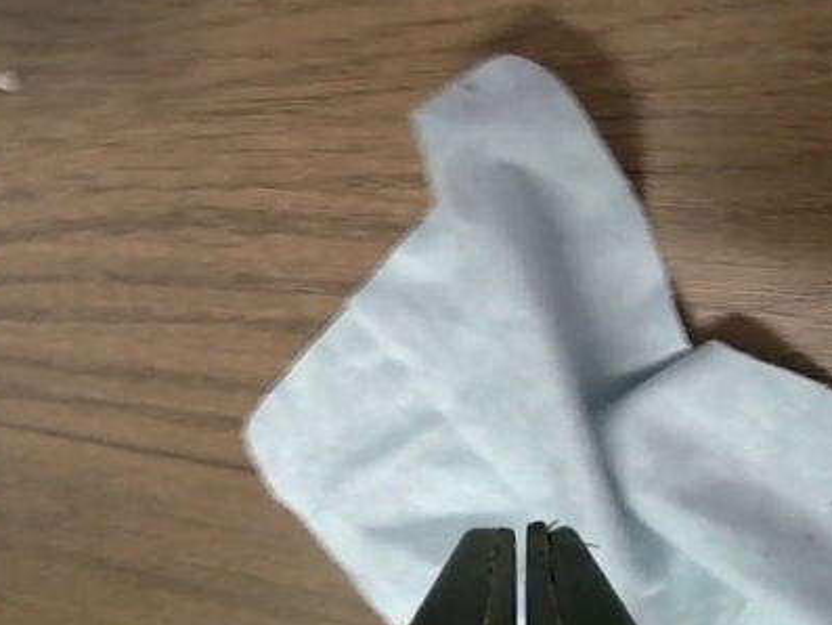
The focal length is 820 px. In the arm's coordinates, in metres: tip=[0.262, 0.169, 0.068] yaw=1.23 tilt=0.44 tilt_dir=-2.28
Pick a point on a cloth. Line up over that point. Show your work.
Cloth: at (512, 378)
Going straight down, the gripper lands at: (639, 401)
Error right in the picture ≈ -0.021 m
Error up in the picture ≈ 0.003 m
Picture right, in the arm's axes = (cos(yaw), sin(yaw)) = (cos(1.23), sin(1.23)) = (0.334, 0.942)
Picture up, in the arm's axes = (-sin(yaw), cos(yaw)) = (-0.942, 0.334)
Move = error right · picture right + error up · picture up = -0.021 · (0.334, 0.942) + 0.003 · (-0.942, 0.334) = (-0.010, -0.019) m
New position = tip + move = (0.262, 0.169) + (-0.010, -0.019) = (0.252, 0.150) m
Distance to move = √((-0.010)² + (-0.019)²) = 0.021 m
Lined up before the move (within 0.02 m)? 0.021 ≥ 0.02, so no
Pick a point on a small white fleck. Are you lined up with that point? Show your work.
Small white fleck: at (3, 80)
Going straight down, the gripper lands at: (639, 401)
Error right in the picture ≈ -0.154 m
Error up in the picture ≈ 0.051 m
Picture right, in the arm's axes = (cos(yaw), sin(yaw)) = (cos(1.23), sin(1.23)) = (0.334, 0.942)
Picture up, in the arm's axes = (-sin(yaw), cos(yaw)) = (-0.942, 0.334)
Move = error right · picture right + error up · picture up = -0.154 · (0.334, 0.942) + 0.051 · (-0.942, 0.334) = (-0.099, -0.128) m
New position = tip + move = (0.262, 0.169) + (-0.099, -0.128) = (0.163, 0.041) m
Distance to move = √((-0.099)² + (-0.128)²) = 0.162 m
Lined up (within 0.02 m)? 0.162 ≥ 0.02, so no
